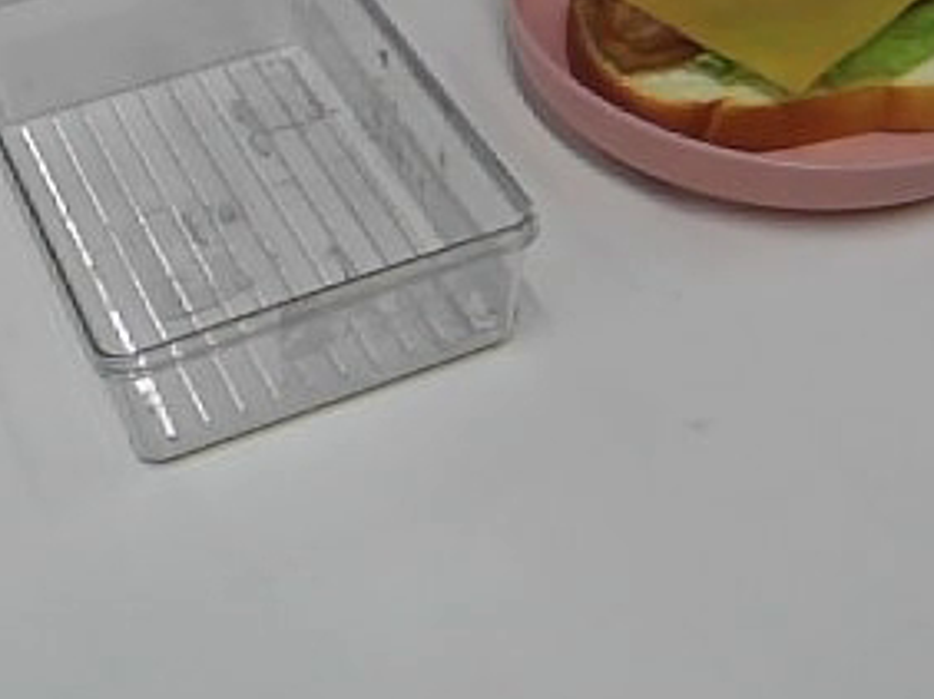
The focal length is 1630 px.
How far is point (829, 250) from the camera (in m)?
0.523
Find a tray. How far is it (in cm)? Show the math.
Location: (233, 177)
Endpoints: (45, 254), (432, 74)
Apparent size = sqrt((432 - 45)^2 + (254 - 74)^2) = 427 px
Real size: about 13.8 cm
Distance from the camera = focal length * real size / apparent size = 1630 * 13.8 / 427 = 52.7 cm
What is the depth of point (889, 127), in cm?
54.8
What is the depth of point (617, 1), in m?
0.559
